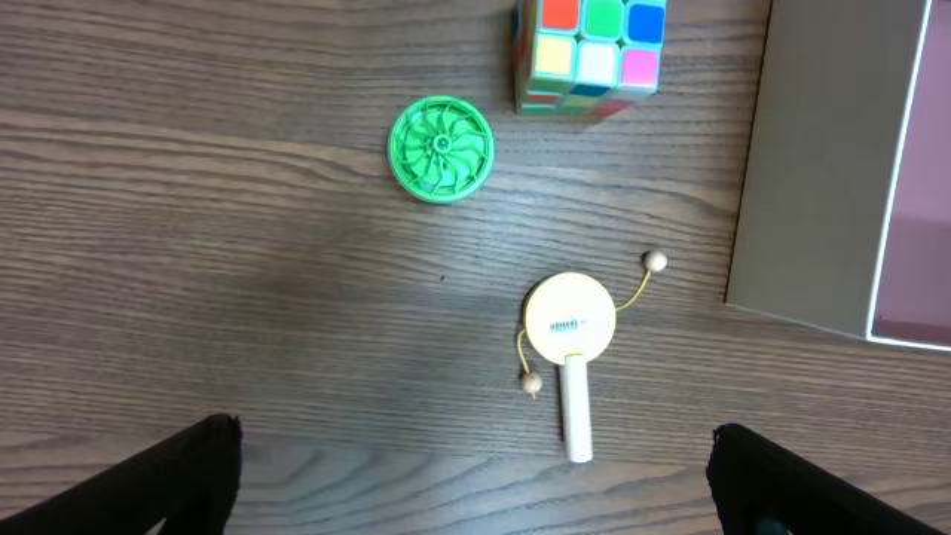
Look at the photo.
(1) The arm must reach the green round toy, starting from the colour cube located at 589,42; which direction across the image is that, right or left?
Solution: left
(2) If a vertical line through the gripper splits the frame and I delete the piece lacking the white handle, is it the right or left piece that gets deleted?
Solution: left
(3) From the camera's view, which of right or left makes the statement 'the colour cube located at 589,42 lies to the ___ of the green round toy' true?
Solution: right
